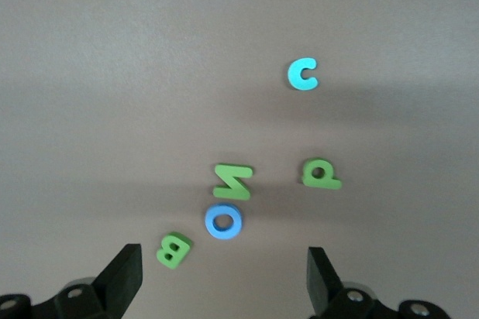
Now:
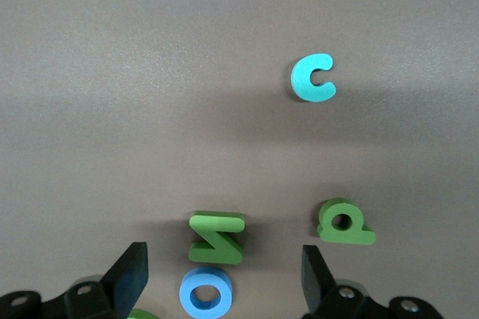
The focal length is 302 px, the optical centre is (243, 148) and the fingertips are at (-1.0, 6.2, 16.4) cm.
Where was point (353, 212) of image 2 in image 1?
[326, 166]
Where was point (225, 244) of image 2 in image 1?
[238, 185]
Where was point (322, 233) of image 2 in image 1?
[304, 180]
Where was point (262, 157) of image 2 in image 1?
[265, 127]
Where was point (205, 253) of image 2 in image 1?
[224, 191]
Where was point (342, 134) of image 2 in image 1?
[322, 113]
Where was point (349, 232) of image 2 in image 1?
[323, 180]
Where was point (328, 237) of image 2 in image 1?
[308, 182]
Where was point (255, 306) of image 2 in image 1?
[257, 230]
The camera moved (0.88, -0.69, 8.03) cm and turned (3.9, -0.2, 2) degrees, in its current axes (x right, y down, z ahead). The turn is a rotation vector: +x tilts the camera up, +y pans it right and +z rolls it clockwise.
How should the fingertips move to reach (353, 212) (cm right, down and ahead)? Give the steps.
In image 1: (326, 166)
Lens distortion: small
Without the rotation = (326, 166) rotated by (-3.9, 0.2, -2) degrees = (329, 184)
Shift in y = 184 - 212 = -28 px
Pixels from centre = 184 - 148 = 36 px
Depth = (focal length * move down - pixels from centre * move ahead) / shift = (302 * (-0.69) - 36 * 8.03) / (-28) = (-208.38 - 289.08) / (-28) = -497.46 / (-28) = 17.8 cm
Right of the camera = (x - centre x) * depth / focal length = (353 - 243) * 17.8 / 302 = 6.5 cm
Down from the camera = (y - centre y) * depth / focal length = (212 - 148) * 17.8 / 302 = 3.8 cm
Offset = (right, down, depth) - fingertips = (6.5, 3.8, 17.8) - (-1.0, 6.2, 16.4) = (7.5, -2.4, 1.4) cm
Between the fingers? no
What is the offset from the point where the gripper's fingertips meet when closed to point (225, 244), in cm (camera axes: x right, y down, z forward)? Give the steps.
In image 1: (238, 185)
Lens distortion: small
Without the rotation = (238, 185) rotated by (-3.9, 0.2, -2) degrees = (241, 206)
Shift in y = 206 - 244 = -38 px
Pixels from centre = 206 - 148 = 58 px
Depth = (focal length * move down - pixels from centre * move ahead) / shift = (302 * (-0.69) - 58 * 8.03) / (-38) = (-208.38 - 465.74) / (-38) = -674.12 / (-38) = 17.7 cm
Right of the camera = (x - centre x) * depth / focal length = (225 - 243) * 17.7 / 302 = -1.1 cm
Down from the camera = (y - centre y) * depth / focal length = (244 - 148) * 17.7 / 302 = 5.6 cm
Offset = (right, down, depth) - fingertips = (-1.1, 5.6, 17.7) - (-1.0, 6.2, 16.4) = (-0.1, -0.6, 1.3) cm
Between the fingers? maybe
